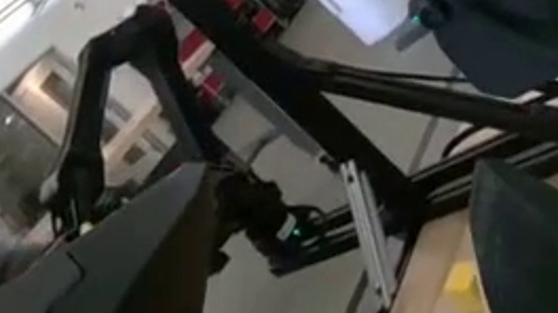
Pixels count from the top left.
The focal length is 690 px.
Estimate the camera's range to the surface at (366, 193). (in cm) Somewhere near 70.8 centimeters.
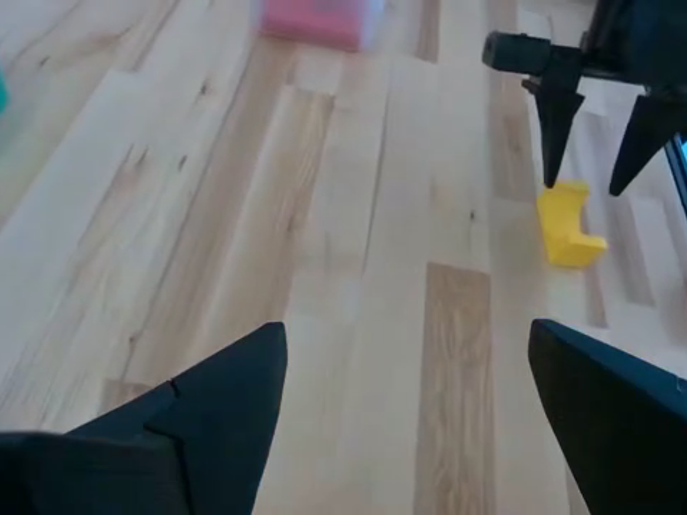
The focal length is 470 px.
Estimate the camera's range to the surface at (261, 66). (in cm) Somewhere near 40.2 centimeters.
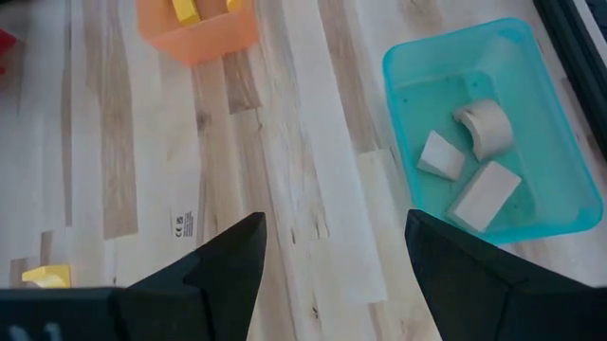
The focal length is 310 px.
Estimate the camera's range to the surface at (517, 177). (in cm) Somewhere near 27.2 centimeters.
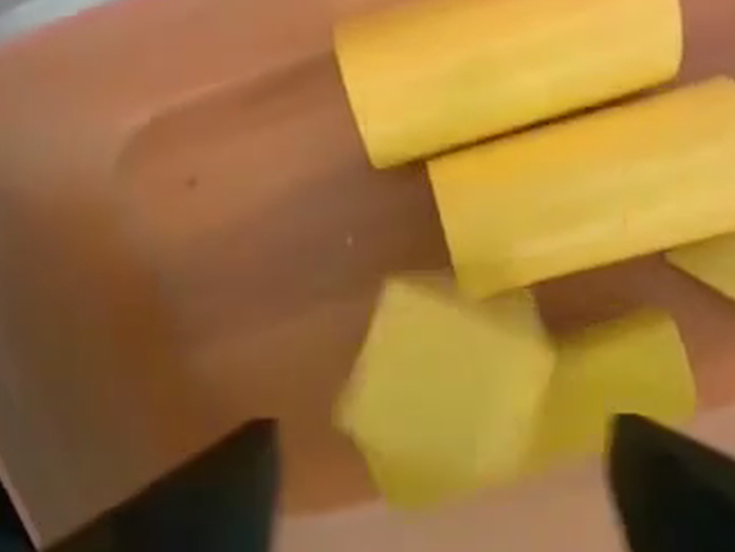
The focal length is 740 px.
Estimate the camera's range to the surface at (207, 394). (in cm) Somewhere near 19.0 centimeters.
